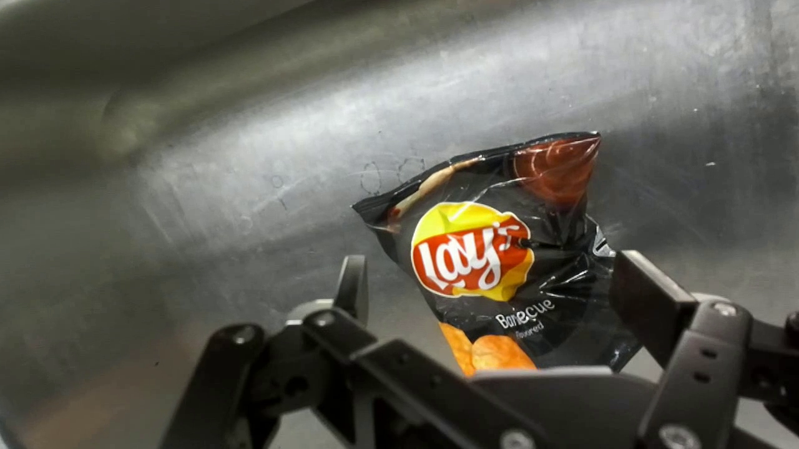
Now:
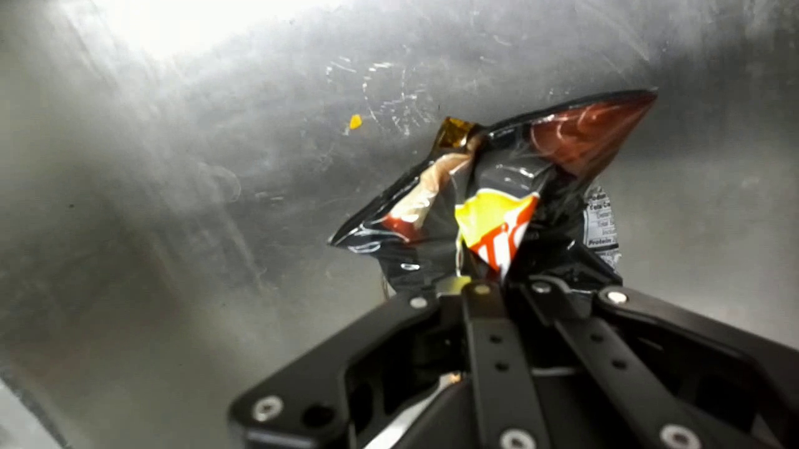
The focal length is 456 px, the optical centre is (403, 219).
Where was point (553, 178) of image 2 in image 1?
moved
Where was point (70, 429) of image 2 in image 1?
out of view
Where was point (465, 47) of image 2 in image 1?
hidden
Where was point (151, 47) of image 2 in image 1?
[241, 209]
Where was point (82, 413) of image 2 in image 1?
out of view
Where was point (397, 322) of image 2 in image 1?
on the gripper
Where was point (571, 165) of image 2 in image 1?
moved
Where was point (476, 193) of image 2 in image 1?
moved
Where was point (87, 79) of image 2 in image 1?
[177, 236]
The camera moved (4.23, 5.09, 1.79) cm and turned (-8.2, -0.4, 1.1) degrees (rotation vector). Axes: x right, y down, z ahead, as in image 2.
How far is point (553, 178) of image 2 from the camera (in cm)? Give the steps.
Match in image 1: it moved, so can't triangulate
Estimated depth ≈ 14.1 cm
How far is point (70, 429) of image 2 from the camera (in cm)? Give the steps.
Match in image 1: out of view, so can't triangulate
Estimated depth ≈ 21.2 cm
